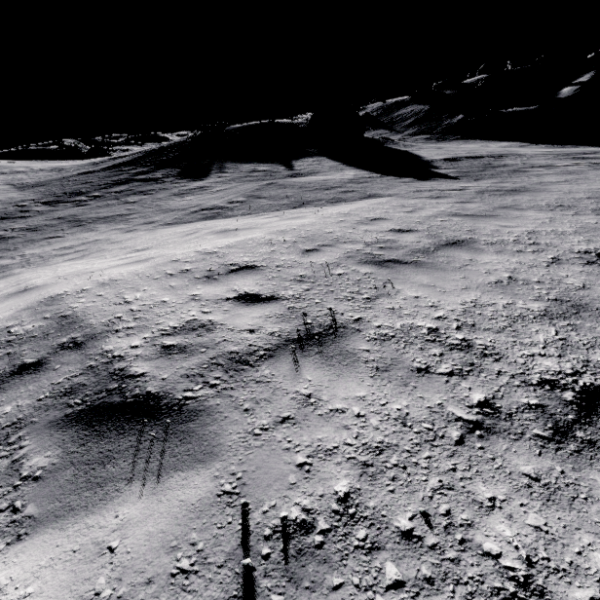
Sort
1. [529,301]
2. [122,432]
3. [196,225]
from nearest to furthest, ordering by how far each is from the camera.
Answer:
[122,432] < [529,301] < [196,225]

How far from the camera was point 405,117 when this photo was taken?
6919 cm

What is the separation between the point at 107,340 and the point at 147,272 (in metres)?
1.83

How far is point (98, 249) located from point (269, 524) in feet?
31.0

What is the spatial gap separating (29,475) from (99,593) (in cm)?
106

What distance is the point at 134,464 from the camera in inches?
77.6

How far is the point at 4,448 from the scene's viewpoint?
219 centimetres

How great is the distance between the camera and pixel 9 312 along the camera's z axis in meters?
3.80

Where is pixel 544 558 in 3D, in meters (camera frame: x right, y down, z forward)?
(1.15, 1.22, 1.49)

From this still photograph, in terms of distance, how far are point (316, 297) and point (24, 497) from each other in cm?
304

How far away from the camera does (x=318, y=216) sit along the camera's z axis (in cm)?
794

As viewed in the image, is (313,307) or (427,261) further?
(427,261)

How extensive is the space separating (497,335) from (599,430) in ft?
3.84

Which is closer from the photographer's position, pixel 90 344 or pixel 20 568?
pixel 20 568

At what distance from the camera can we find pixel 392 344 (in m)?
3.03

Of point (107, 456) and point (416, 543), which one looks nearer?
point (416, 543)

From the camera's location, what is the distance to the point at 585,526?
1608 mm

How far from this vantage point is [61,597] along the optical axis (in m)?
1.37

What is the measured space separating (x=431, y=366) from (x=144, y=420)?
229 cm

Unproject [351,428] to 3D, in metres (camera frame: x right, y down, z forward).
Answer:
(0.35, 0.87, 2.13)

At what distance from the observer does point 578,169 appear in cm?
1305

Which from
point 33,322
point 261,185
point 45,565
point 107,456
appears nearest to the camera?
point 45,565

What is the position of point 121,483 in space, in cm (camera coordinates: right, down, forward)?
(-108, 111, 188)
